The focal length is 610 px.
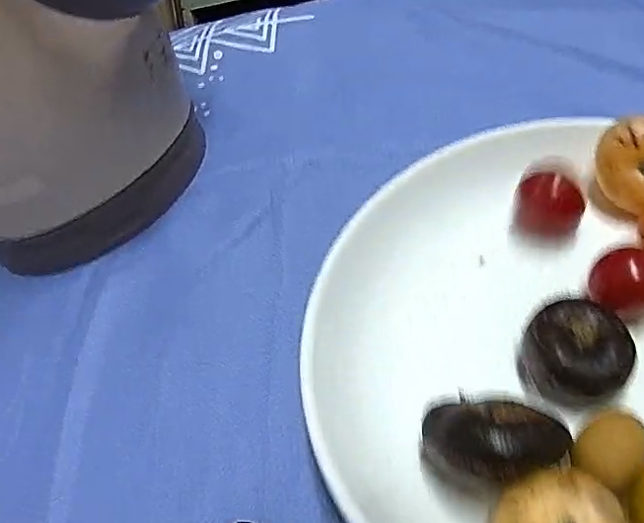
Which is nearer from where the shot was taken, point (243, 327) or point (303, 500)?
point (303, 500)

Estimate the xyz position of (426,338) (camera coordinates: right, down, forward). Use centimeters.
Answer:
(4.2, 3.1, 23.9)

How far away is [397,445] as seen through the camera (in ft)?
0.668

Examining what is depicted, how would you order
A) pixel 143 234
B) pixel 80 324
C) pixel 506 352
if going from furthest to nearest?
1. pixel 143 234
2. pixel 80 324
3. pixel 506 352

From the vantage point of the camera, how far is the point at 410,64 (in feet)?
1.306

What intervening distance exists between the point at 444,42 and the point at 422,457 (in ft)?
1.026

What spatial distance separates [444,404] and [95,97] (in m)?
0.225

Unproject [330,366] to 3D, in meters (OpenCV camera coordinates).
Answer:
(0.003, 0.037, 0.212)

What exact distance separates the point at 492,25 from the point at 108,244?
30.7cm

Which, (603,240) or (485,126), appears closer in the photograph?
(603,240)

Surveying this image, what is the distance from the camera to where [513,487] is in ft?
0.532

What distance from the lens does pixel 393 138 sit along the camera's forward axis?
0.347 metres

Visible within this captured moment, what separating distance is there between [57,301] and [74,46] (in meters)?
0.134

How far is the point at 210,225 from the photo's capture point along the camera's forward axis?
32.7 centimetres

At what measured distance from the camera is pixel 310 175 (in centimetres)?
33.8

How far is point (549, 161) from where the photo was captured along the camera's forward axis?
0.281 m

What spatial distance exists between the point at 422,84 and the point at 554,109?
0.086 metres

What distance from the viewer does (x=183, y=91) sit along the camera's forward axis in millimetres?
355

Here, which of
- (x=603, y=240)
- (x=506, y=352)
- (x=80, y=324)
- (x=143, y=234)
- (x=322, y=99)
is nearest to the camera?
(x=506, y=352)

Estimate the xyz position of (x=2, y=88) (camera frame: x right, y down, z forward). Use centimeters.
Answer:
(-15.6, -8.7, 25.5)

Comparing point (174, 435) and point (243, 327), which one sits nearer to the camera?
point (174, 435)

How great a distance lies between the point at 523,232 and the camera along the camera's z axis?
0.269 m

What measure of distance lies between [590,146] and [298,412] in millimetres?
189
